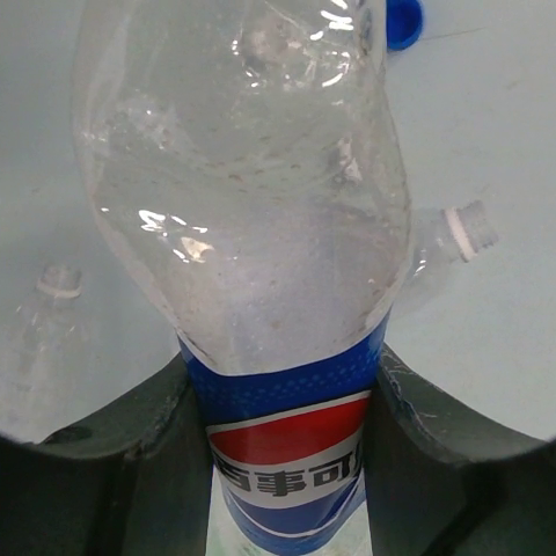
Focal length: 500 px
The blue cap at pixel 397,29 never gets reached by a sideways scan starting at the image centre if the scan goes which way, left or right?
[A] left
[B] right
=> A
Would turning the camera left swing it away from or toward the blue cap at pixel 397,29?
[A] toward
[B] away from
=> B
